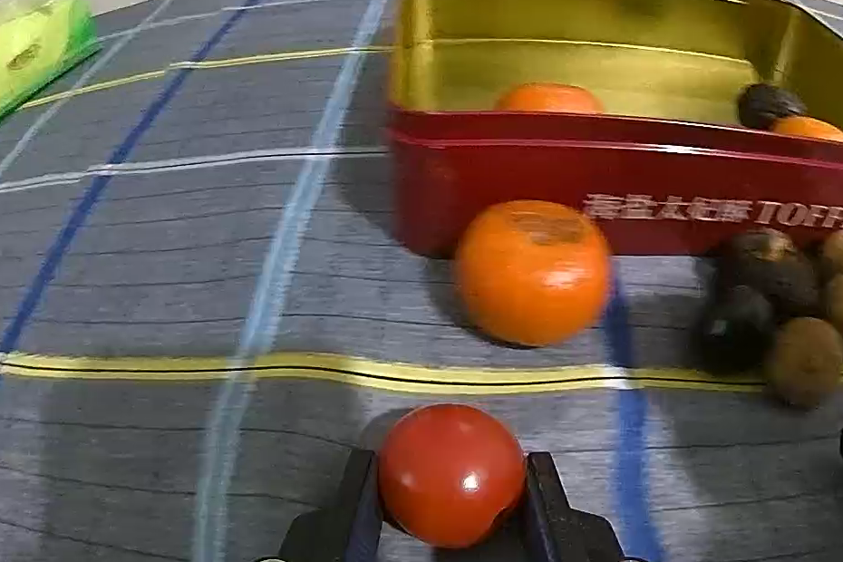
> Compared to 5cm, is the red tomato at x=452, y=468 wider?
no
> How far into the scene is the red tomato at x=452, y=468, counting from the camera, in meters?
0.10m
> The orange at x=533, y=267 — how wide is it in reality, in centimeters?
4cm
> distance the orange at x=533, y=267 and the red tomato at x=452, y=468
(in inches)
2in
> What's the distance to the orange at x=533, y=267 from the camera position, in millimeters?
136mm
